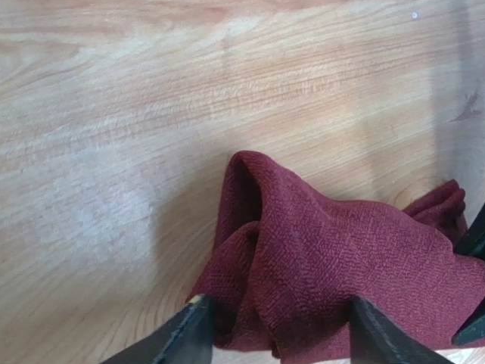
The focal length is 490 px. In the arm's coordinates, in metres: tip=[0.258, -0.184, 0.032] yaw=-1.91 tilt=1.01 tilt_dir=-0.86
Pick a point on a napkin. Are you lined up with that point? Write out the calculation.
Napkin: at (327, 257)
Spot straight below the gripper: (281, 312)
Error right in the picture ~ 0.010 m
Error up in the picture ~ 0.016 m
Picture right, in the arm's axes = (cos(yaw), sin(yaw)) = (cos(-1.91), sin(-1.91)) = (-0.333, -0.943)
Picture up, in the arm's axes = (-sin(yaw), cos(yaw)) = (0.943, -0.333)
Move = error right * picture right + error up * picture up = 0.010 * (-0.333, -0.943) + 0.016 * (0.943, -0.333) = (0.012, -0.015) m
Target = tip + move = (0.258, -0.184) + (0.012, -0.015) = (0.270, -0.199) m
Distance to move = sqrt(0.012**2 + (-0.015)**2) = 0.019 m
Lined up (within 0.02 m)? 0.019 < 0.02, so yes
